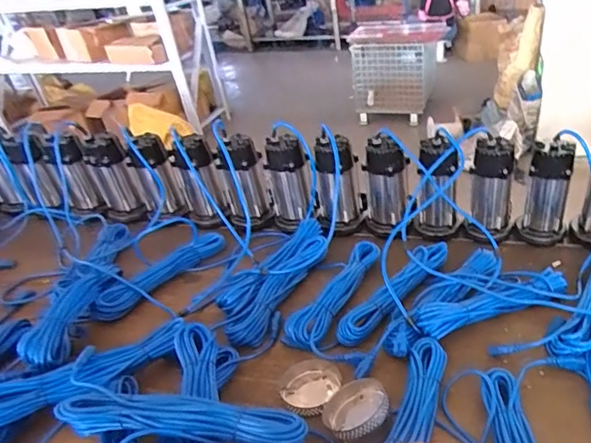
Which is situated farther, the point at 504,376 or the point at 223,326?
the point at 223,326

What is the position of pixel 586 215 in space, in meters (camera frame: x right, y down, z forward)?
(0.695, -0.019, 1.067)

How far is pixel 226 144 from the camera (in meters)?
1.284

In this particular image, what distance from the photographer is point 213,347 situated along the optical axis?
2.864 ft

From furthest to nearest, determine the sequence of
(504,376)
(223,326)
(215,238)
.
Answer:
(215,238) > (223,326) > (504,376)

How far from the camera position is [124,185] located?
1.512 meters

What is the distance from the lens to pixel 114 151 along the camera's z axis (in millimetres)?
1455

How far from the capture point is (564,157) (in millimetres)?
1001

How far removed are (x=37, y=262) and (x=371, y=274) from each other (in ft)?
2.909

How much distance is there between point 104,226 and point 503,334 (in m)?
1.110

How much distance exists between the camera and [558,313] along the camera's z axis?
0.855m

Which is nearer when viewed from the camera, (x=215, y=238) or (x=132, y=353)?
(x=132, y=353)

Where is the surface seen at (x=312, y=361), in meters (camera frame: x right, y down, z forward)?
(0.032, 0.260, 0.876)

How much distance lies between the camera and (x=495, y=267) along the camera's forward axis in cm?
99.0

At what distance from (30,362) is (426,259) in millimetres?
796

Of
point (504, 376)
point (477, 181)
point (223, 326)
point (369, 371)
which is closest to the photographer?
point (504, 376)

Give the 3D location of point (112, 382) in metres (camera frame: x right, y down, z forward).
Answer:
(-0.319, 0.291, 0.897)

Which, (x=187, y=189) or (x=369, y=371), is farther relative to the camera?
(x=187, y=189)

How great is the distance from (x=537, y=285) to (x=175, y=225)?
0.988 m

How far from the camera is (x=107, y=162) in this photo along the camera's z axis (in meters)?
1.472

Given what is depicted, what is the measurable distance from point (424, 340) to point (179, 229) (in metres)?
0.853

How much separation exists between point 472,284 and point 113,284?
799mm

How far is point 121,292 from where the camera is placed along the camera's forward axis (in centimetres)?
114.5
